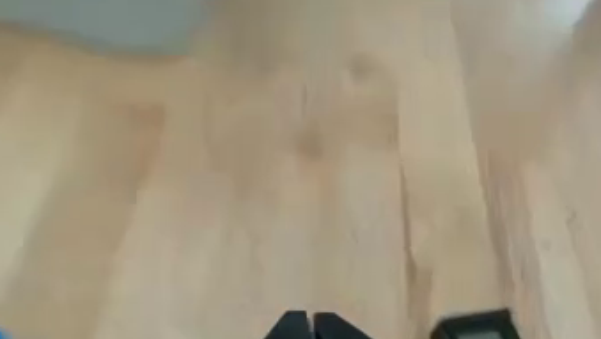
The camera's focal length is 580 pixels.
Question: What's the distance from my viewpoint to the point at column 593, row 300?
A) 0.07 m
B) 0.30 m
C) 0.14 m
Answer: B)

Question: Along the viewing direction, how far away is the point at column 472, row 20?
A) 0.11 m
B) 0.98 m
C) 0.47 m
D) 0.23 m
Answer: C)

Question: Is the point at column 178, row 203 more distant from the camera than 0.49 m?
A) Yes
B) No
Answer: B)

